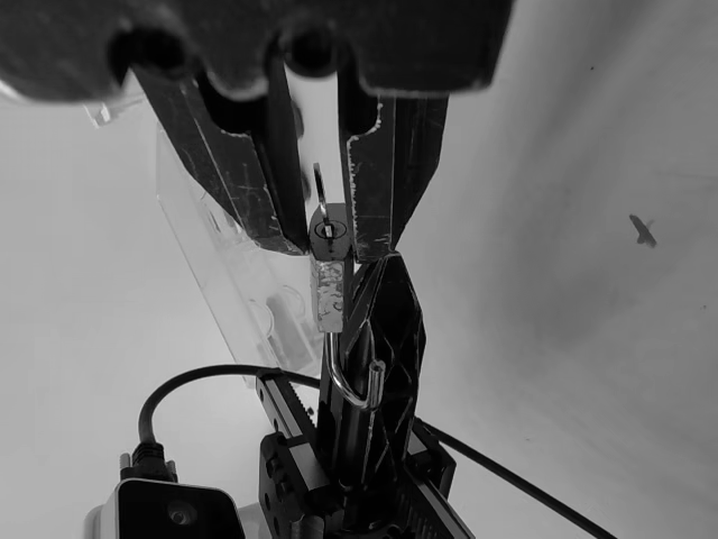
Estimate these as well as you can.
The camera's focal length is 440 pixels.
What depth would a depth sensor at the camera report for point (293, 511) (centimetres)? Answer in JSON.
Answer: {"answer_cm": 12.9}
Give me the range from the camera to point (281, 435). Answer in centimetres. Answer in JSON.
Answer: {"answer_cm": 15.1}
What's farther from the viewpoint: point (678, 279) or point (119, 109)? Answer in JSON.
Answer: {"answer": "point (119, 109)"}
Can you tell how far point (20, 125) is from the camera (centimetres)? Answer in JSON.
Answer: {"answer_cm": 49.0}
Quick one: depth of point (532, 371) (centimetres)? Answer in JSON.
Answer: {"answer_cm": 26.2}
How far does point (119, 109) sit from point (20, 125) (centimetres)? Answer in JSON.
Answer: {"answer_cm": 19.5}
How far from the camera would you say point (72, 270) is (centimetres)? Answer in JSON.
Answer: {"answer_cm": 56.7}
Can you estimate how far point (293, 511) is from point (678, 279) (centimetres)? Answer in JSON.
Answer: {"answer_cm": 16.5}
